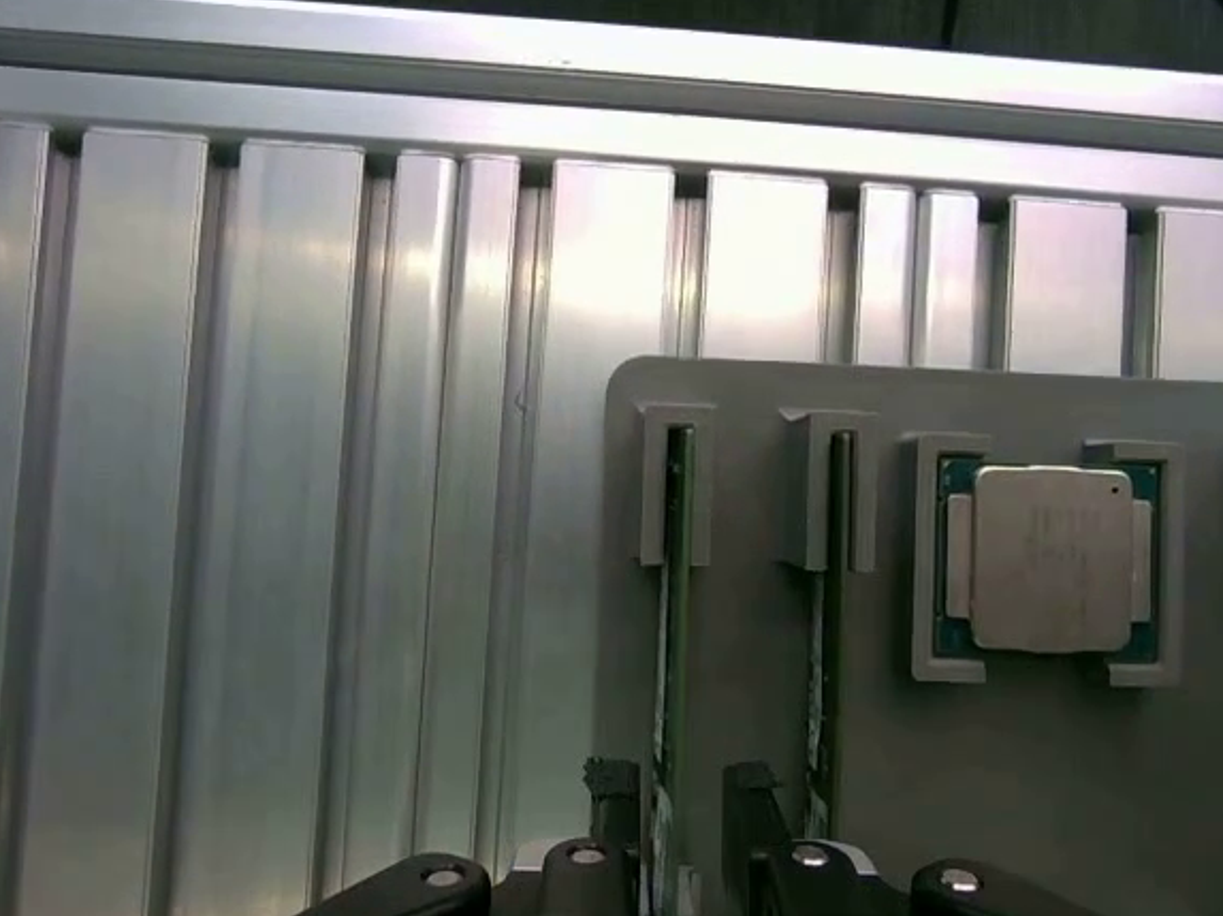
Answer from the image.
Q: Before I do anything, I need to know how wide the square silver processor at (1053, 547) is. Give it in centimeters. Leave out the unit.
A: 3.8
